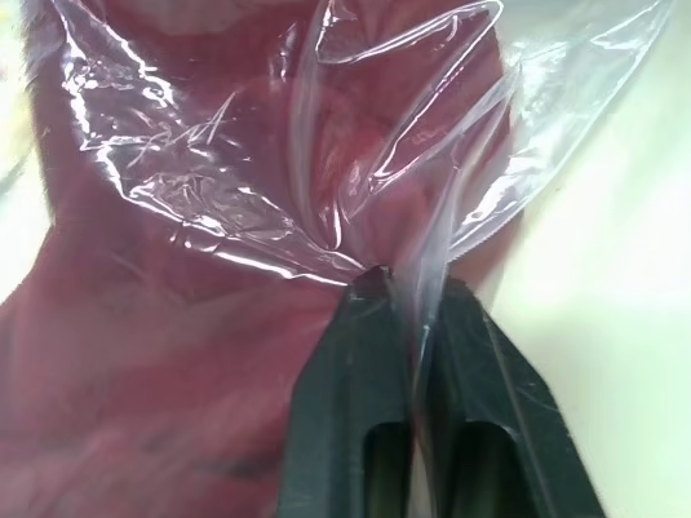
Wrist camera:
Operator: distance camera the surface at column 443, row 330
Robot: Approximately 7.3 cm.
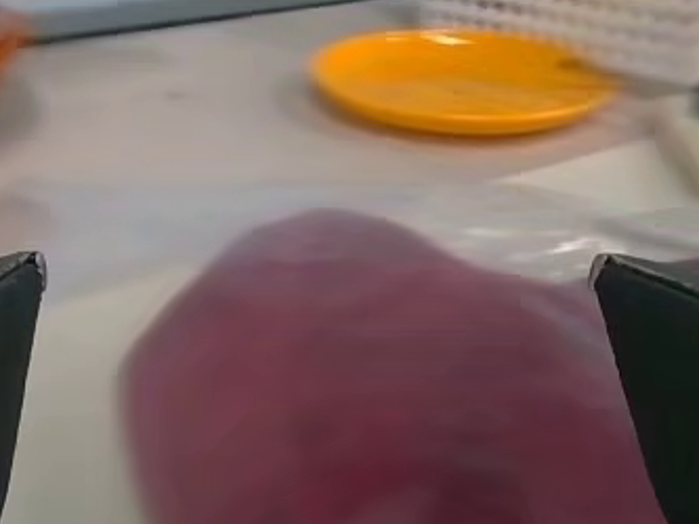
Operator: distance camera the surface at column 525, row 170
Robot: Approximately 43.4 cm.
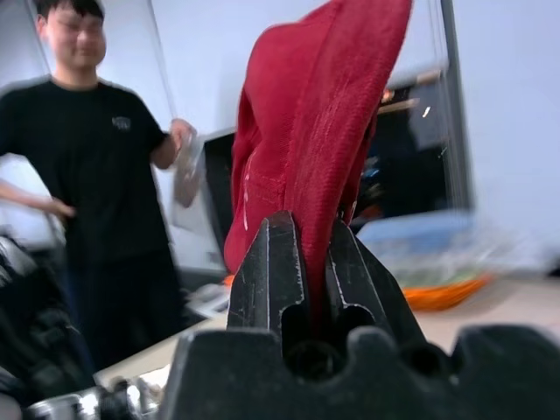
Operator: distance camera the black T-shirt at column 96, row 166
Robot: Approximately 101.3 cm.
